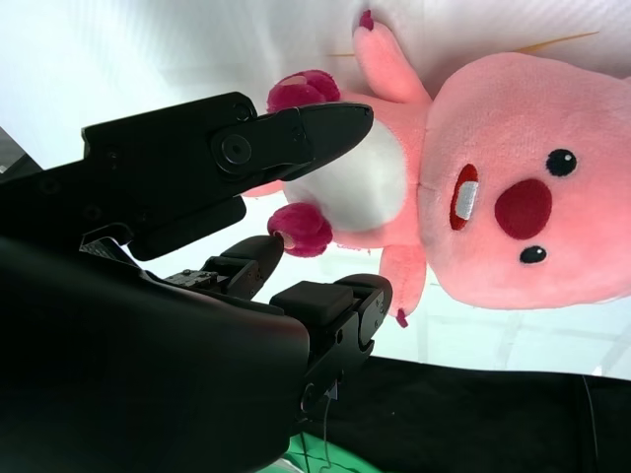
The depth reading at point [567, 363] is 0.390 meters.
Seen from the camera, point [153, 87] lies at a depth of 0.253 meters.
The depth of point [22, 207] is 0.064 meters.
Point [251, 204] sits 0.315 meters from the camera.
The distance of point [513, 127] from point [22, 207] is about 0.156 meters.
